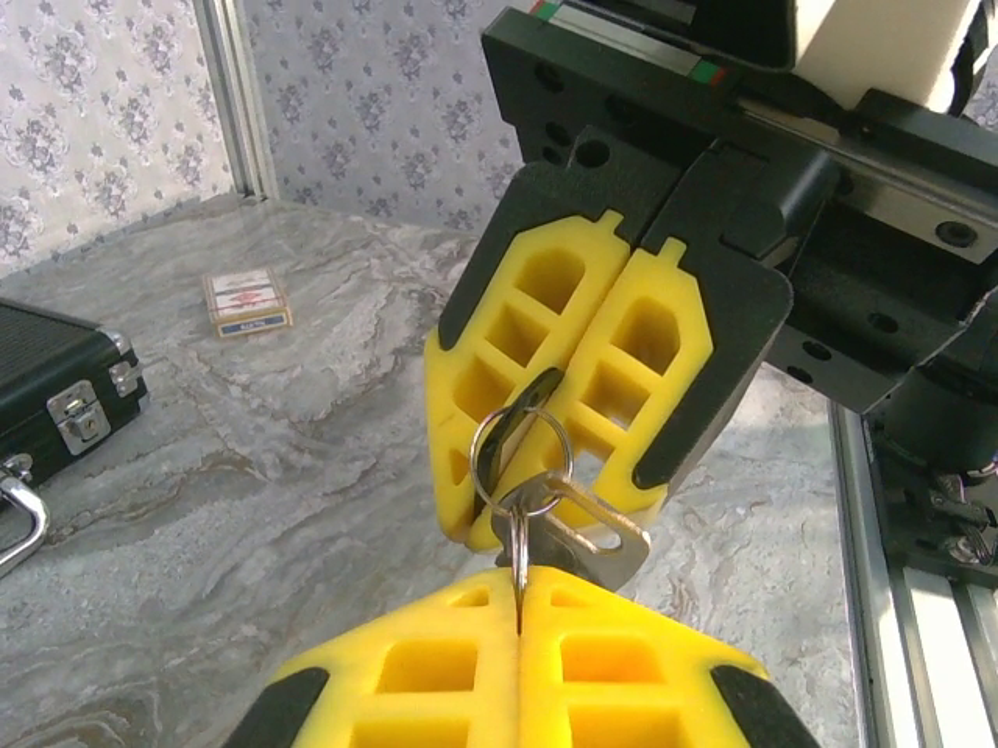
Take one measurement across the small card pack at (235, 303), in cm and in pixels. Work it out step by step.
Actual size ≈ 5.9 cm
Opposite edges: (208, 309), (283, 294)
Apparent size = √((283 - 208)² + (309 - 294)²) = 76 px
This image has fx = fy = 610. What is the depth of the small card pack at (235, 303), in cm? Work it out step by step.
Depth = focal length × actual size / apparent size = 610 × 5.9 / 76 = 47.4 cm
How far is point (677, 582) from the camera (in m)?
0.311
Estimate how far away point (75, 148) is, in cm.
61.8
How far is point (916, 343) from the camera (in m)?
0.117
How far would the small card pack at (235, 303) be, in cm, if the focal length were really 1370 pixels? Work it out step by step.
Depth = focal length × actual size / apparent size = 1370 × 5.9 / 76 = 106.4 cm
